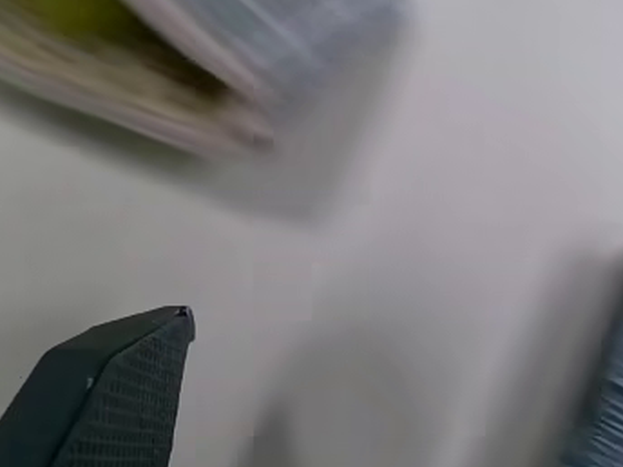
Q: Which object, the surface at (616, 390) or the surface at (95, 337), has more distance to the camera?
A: the surface at (616, 390)
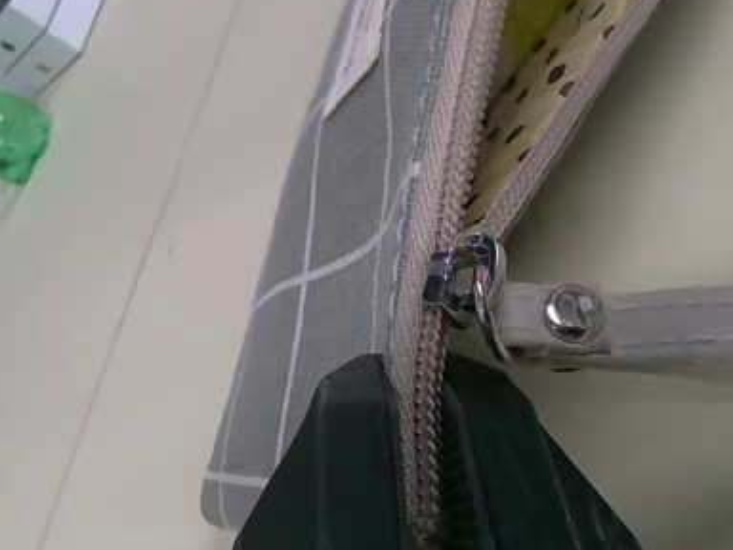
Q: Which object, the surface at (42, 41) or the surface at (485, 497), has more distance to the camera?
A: the surface at (42, 41)
